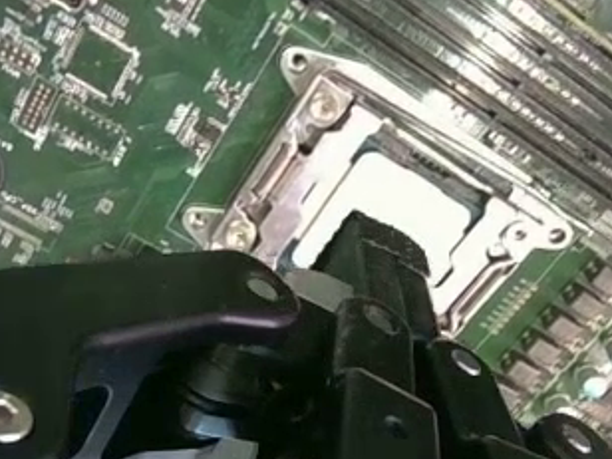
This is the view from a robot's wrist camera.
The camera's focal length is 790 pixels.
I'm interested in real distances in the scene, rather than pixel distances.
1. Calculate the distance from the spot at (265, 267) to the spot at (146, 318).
Approx. 2.8cm.
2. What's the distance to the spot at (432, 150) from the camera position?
Approx. 23.0cm.
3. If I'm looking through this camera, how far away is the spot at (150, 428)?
Approx. 10.6cm.
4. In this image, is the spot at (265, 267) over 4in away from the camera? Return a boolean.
True
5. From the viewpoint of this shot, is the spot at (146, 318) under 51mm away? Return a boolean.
False
